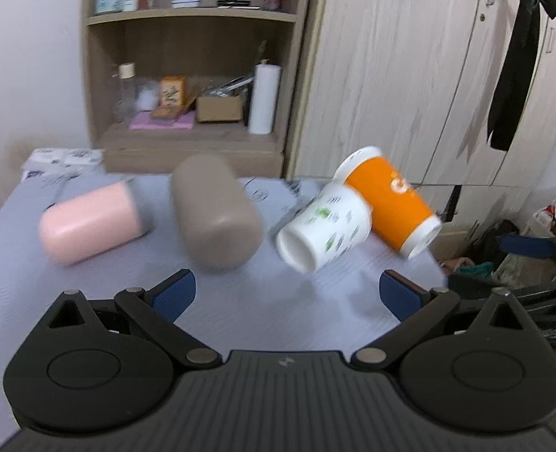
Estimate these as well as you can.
the grey-blue table near (242, 314) or the orange paper cup near (393, 202) nearer camera ... grey-blue table
distance from camera to the pale wardrobe near (416, 82) (centimeters) ... 54.1
the grey-blue table near (242, 314) → the orange paper cup near (393, 202) length (centimeters) ... 20.5
the pink cup near (91, 223) camera depth (centimeters) ... 22.9
farther of point (349, 231) and the taupe cup near (215, 214) ... point (349, 231)
